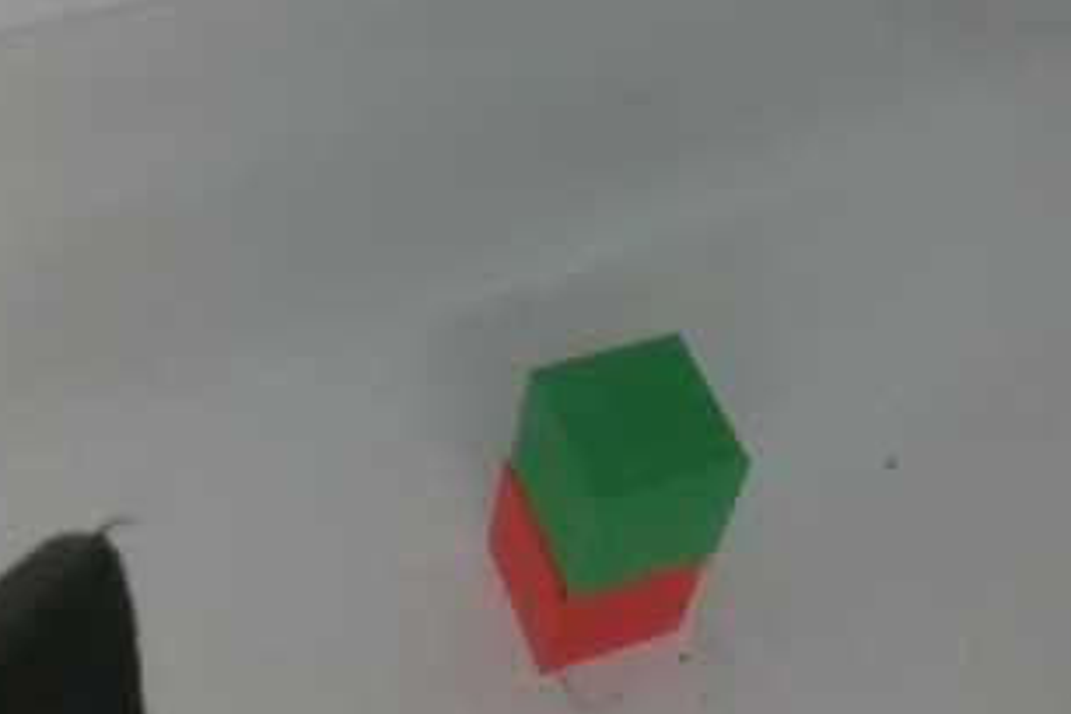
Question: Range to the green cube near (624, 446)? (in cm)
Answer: Looks like 45.4 centimetres.

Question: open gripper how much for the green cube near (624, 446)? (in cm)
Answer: My estimate is 6.6 centimetres.

